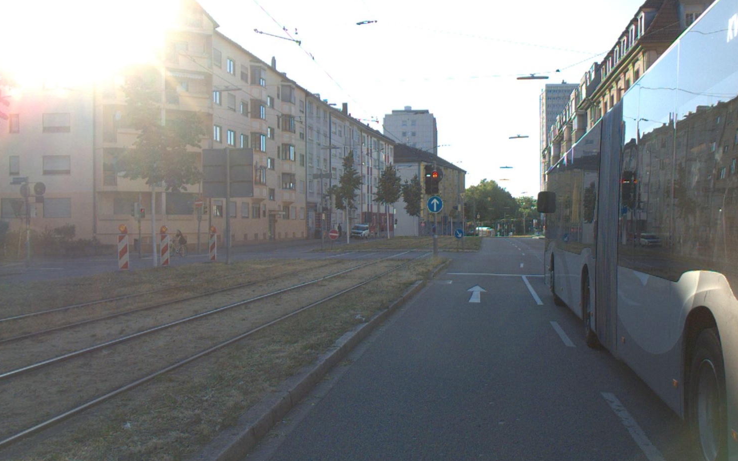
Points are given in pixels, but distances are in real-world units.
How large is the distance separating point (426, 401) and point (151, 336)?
17.0 feet

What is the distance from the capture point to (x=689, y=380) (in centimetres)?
527

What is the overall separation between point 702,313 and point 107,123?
5595cm

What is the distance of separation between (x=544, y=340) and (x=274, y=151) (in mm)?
68217

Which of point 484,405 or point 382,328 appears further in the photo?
point 382,328

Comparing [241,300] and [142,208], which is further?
[142,208]

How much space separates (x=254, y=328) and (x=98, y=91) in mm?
47726

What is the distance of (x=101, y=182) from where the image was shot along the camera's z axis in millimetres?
54987

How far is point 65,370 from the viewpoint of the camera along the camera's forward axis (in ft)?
27.9

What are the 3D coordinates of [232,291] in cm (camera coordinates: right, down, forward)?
(-323, 137, 1933)

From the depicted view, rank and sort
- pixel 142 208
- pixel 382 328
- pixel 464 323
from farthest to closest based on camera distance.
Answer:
pixel 142 208, pixel 464 323, pixel 382 328

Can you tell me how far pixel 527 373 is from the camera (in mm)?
8433

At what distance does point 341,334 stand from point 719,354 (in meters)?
6.09

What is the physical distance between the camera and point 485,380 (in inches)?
313

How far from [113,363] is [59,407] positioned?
2.23 metres

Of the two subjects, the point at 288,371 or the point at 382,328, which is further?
the point at 382,328

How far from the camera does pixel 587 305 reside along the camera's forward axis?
36.3 feet

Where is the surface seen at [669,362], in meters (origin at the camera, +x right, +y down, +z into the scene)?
(2.21, 0.92, 5.86)

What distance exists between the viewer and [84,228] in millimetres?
55987

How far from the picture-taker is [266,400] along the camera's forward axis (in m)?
6.56

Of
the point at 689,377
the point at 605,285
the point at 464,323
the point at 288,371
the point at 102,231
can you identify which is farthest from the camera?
the point at 102,231

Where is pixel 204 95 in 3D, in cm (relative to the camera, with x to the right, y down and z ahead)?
(-1176, -920, 5828)

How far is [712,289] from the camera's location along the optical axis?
15.2 feet
